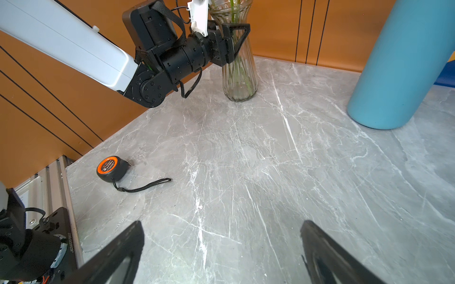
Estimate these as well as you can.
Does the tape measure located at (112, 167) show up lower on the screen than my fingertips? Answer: Nope.
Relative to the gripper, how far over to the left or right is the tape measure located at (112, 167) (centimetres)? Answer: Looks like 24.6 cm to the left.
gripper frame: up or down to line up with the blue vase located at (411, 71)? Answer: Go up.
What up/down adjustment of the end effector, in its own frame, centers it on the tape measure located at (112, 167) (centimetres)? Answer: Move the gripper 13.4 cm down.
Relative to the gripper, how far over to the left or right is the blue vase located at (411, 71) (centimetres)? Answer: Looks like 27.9 cm to the right.
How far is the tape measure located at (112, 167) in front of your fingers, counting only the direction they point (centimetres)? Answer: 23.8 cm forward.
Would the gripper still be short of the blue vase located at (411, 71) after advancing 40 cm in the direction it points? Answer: nope
